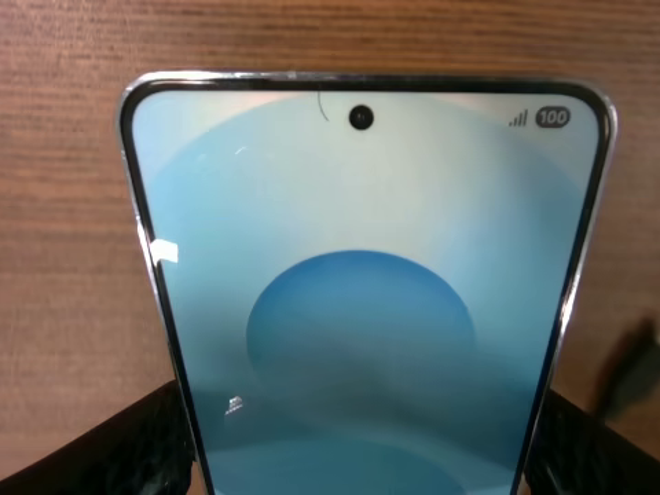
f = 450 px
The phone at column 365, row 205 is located 4.8 centimeters from the end effector's fingertips.
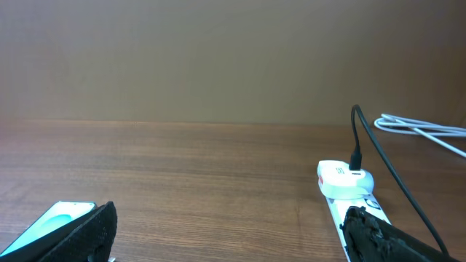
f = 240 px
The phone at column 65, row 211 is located 35.8 centimeters from the end effector's fingertips.
